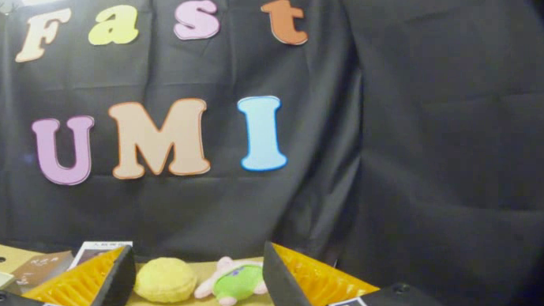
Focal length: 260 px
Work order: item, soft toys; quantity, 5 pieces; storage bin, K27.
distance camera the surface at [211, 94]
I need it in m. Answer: Around 1.030 m.
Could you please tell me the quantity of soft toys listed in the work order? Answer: The work order lists 5 pieces.
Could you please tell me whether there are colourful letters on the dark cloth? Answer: Yes, there are.
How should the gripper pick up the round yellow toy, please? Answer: Grasp it gently around its sides.
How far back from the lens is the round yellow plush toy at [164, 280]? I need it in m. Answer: Approximately 0.524 m.
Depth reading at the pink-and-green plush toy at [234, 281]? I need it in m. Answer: Roughly 0.552 m.
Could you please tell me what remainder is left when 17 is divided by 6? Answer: The remainder is five.
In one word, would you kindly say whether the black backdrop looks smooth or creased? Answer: Creased
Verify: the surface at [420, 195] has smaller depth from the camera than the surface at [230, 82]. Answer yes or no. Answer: Yes
